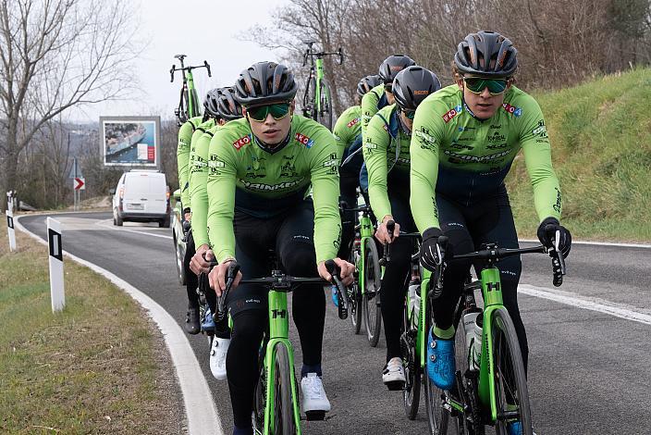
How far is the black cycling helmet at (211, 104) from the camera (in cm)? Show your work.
Edges: (211, 89), (212, 117)
Actual size: about 24.5 cm
Size in the image = sqrt((212 - 211)^2 + (117 - 89)^2) = 28 px
Focal length: about 920 px
Depth = focal length * actual size / size in the image = 920 * 24.5 / 28 = 805.0 cm
